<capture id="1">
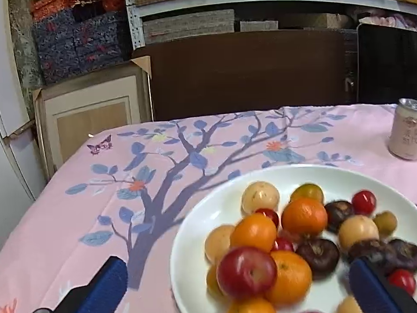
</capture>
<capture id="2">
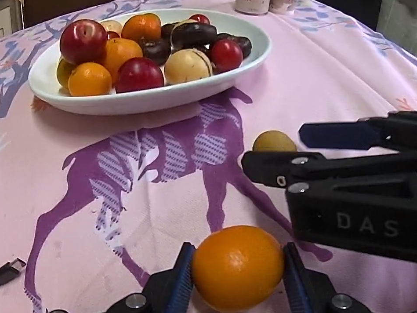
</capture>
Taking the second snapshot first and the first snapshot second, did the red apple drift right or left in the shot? right
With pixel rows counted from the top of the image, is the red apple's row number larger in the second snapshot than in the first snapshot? no
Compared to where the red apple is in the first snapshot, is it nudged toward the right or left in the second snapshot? left
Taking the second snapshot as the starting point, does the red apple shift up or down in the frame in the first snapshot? down
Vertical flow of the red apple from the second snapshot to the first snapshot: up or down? down
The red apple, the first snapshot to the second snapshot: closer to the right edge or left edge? left edge
